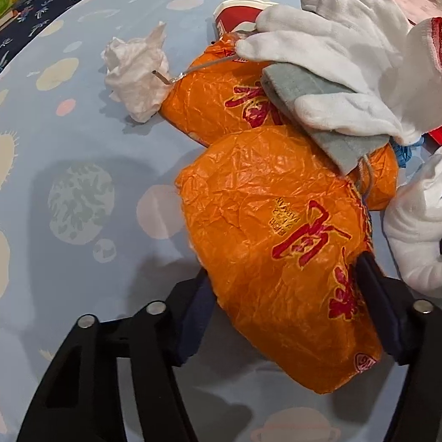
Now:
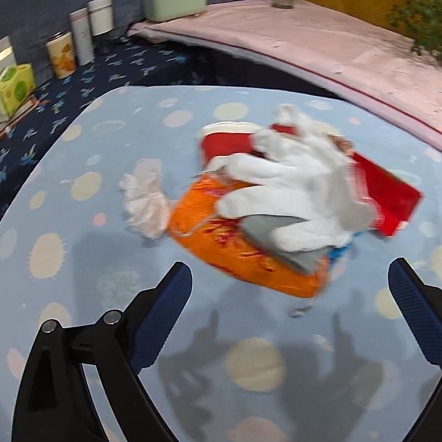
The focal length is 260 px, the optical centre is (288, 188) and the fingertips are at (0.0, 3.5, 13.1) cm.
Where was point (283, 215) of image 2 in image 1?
[328, 80]
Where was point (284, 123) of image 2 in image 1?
out of view
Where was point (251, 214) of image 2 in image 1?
[284, 62]
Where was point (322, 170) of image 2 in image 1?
[385, 44]
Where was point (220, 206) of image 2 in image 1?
[243, 46]
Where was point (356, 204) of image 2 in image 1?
[437, 77]
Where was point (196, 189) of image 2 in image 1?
[212, 53]
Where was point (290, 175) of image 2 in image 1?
[344, 37]
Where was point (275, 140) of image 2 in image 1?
out of view
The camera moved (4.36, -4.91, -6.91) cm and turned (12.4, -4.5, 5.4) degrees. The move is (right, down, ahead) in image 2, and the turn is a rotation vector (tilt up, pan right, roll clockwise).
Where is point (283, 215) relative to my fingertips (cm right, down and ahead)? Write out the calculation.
In image 1: (328, 80)
Lens distortion: small
Without the rotation = (328, 80) rotated by (-12.4, 4.5, -5.4) degrees = (339, 136)
Shift in y = 136 - 215 = -79 px
Pixels from centre = 136 - 188 = -52 px
Depth = (focal length × move down - pixels from centre × move ahead) / shift = (260 × (-4.91) - (-52) × (-6.91)) / (-79) = (-1276.6 - 359.32) / (-79) = -1635.92 / (-79) = 20.7 cm
Right of the camera = (x - centre x) × depth / focal length = (283 - 288) × 20.7 / 260 = -0.4 cm
Down from the camera = (y - centre y) × depth / focal length = (215 - 188) × 20.7 / 260 = 2.1 cm
Offset = (right, down, depth) - fingertips = (-0.4, 2.1, 20.7) - (0.0, 3.5, 13.1) = (-0.4, -1.4, 7.6) cm
Would closing now pinch that exact spot? no
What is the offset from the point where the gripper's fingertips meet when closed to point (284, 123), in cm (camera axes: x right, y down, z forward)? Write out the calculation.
In image 1: out of view, so can't triangulate
Depth by eye ≈ 20.9 cm
Right of the camera = (x - centre x) × depth / focal length = (284 - 288) × 20.9 / 260 = -0.3 cm
Down from the camera = (y - centre y) × depth / focal length = (123 - 188) × 20.9 / 260 = -5.2 cm
Offset = (right, down, depth) - fingertips = (-0.3, -5.2, 20.9) - (0.0, 3.5, 13.1) = (-0.3, -8.7, 7.8) cm
Would closing now pinch that exact spot? no
